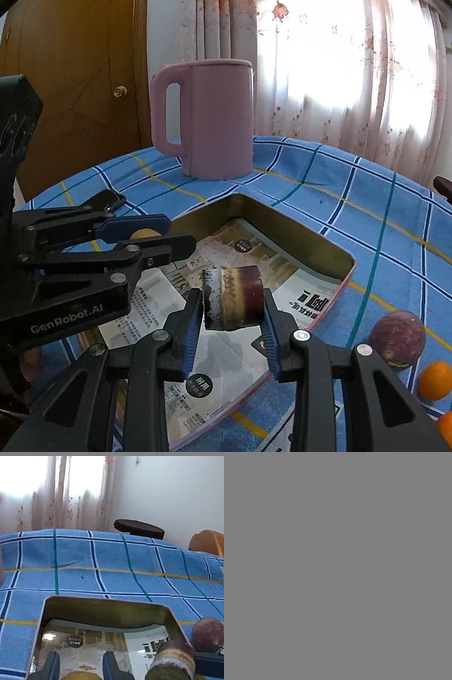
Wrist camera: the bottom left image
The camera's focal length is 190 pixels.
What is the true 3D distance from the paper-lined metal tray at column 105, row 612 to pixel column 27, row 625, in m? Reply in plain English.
Approximately 0.10m.
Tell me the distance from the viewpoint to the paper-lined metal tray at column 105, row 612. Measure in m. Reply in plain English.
Close to 0.22m.
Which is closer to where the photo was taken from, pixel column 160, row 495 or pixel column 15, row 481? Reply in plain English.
Looks like pixel column 15, row 481.
